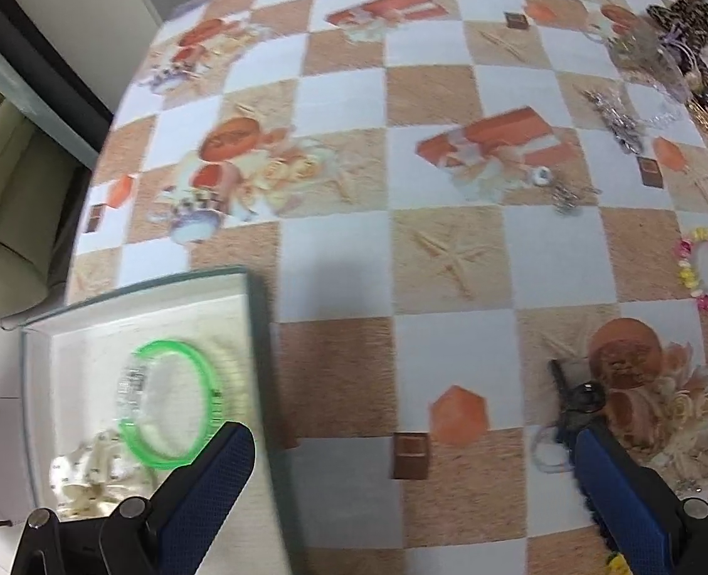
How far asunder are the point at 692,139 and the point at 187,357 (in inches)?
16.05

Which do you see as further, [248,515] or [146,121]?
[146,121]

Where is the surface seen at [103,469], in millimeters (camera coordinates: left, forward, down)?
(162, 185, 107)

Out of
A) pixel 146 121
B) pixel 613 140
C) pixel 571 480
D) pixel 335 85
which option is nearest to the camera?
pixel 571 480

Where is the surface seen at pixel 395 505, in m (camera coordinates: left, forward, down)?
(-0.019, 0.180, 0.114)

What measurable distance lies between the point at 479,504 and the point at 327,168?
21.9 centimetres

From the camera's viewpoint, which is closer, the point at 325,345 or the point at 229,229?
the point at 325,345

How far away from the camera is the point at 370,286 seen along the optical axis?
21.6 centimetres

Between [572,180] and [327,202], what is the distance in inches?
6.21

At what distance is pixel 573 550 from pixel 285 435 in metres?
0.177

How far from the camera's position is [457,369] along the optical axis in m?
0.195

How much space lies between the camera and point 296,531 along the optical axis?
0.575 ft

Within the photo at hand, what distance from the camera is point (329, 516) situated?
0.184m

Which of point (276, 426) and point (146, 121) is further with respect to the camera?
point (146, 121)

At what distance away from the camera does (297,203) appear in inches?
9.42

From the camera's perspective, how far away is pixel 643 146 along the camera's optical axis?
0.699 feet

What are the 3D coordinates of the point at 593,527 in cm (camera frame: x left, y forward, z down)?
(-12.9, 15.4, 13.4)

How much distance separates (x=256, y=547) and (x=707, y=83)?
0.518 m

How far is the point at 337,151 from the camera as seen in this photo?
0.806ft

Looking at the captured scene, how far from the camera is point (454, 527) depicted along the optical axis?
0.171m

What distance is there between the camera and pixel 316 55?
0.278 metres

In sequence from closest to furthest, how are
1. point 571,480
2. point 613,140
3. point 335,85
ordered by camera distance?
point 571,480 < point 613,140 < point 335,85

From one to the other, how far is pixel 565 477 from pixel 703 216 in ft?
0.697
